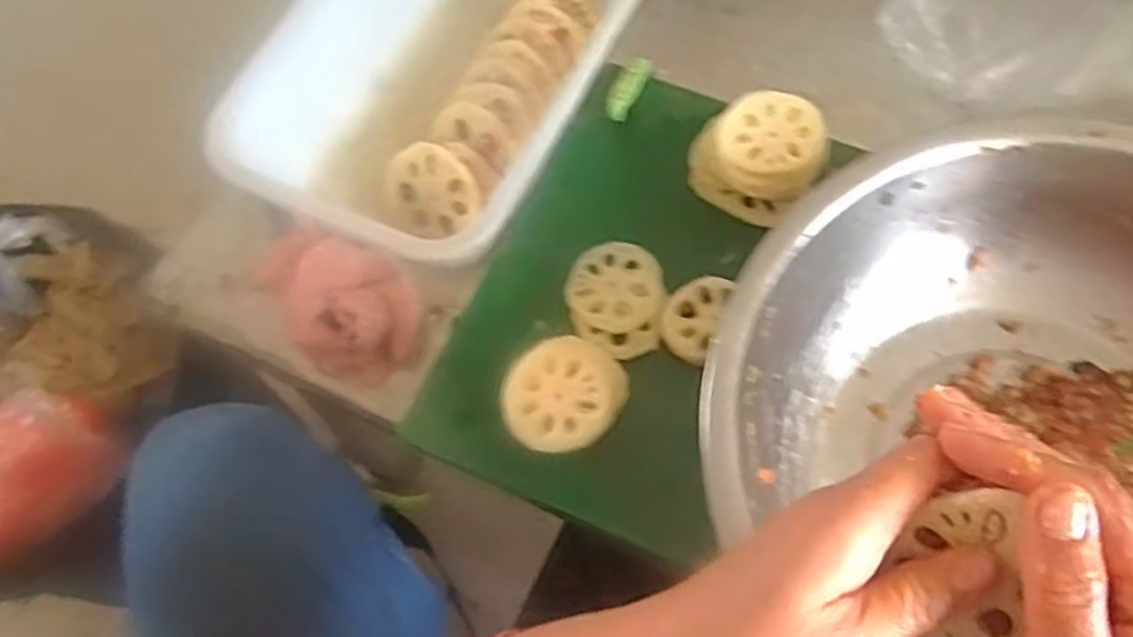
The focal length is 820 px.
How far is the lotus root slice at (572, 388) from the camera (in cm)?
50.3
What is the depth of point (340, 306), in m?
0.519
